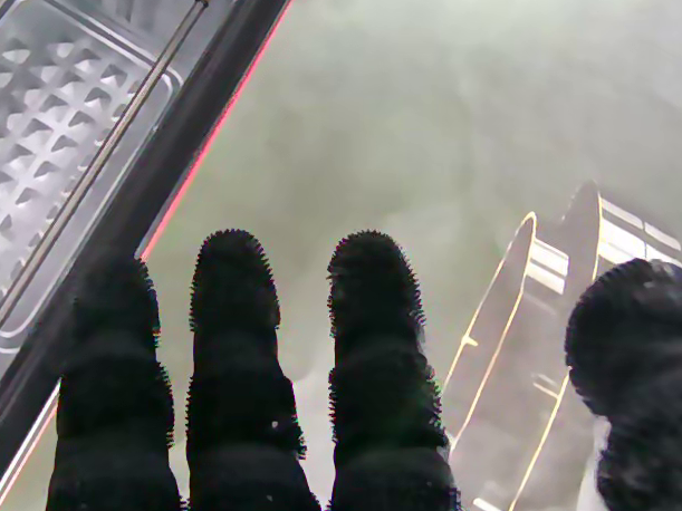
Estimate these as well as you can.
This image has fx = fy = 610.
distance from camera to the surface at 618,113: 37 inches
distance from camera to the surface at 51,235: 12 inches
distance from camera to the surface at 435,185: 31 inches
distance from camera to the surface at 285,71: 30 inches
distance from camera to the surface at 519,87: 35 inches
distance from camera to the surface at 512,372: 29 inches
